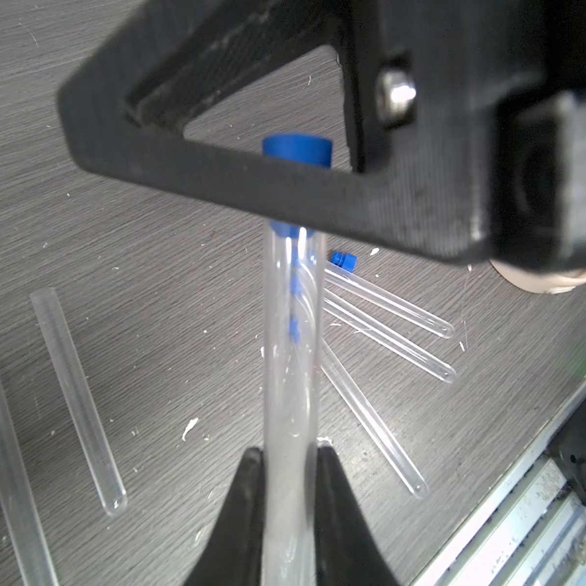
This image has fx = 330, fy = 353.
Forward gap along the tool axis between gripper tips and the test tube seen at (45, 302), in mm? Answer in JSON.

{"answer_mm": 144}

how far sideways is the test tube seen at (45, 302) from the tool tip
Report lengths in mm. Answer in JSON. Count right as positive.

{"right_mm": -170}

